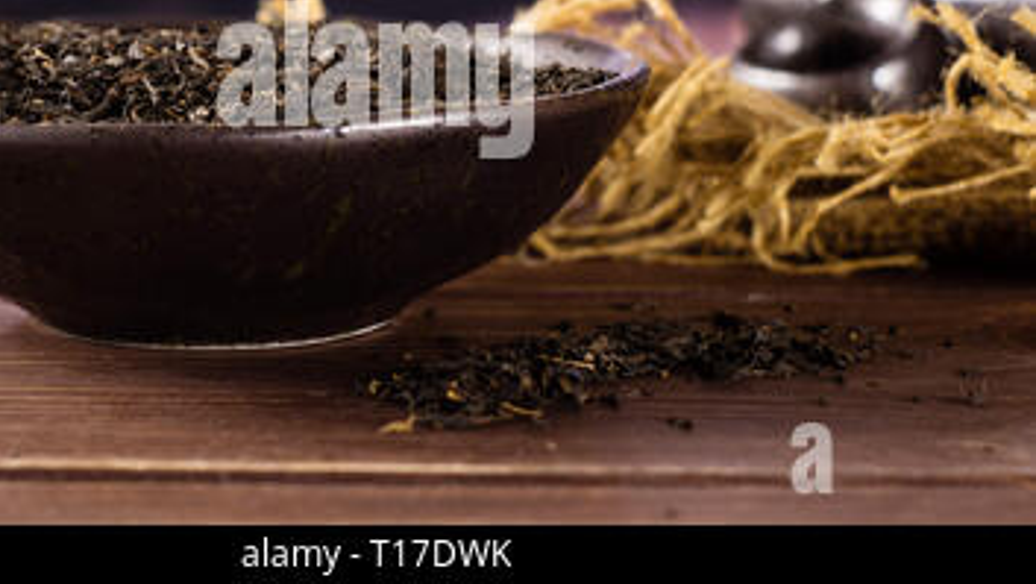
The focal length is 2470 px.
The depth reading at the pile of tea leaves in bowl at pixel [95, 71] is 16 in.
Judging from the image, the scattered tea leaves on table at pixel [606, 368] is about 3 in long.
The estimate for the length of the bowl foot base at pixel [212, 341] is 2 in.
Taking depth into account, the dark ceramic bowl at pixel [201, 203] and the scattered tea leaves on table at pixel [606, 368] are 3 in apart.
